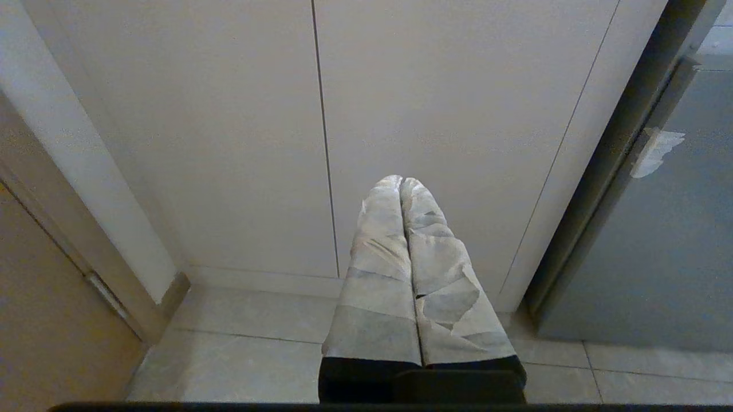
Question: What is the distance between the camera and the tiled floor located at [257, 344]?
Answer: 1.114 m.

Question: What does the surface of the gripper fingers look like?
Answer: They are covered in wrinkled, overlapping strips of pale tape.

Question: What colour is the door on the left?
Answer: The door on the left is brown.

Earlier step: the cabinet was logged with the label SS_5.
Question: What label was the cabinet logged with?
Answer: SS_5

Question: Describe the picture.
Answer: A gripper with two fingers wrapped in pale tape points at plain white cabinet panels above a tiled floor, with a brown door on the left and a grey panel on the right.

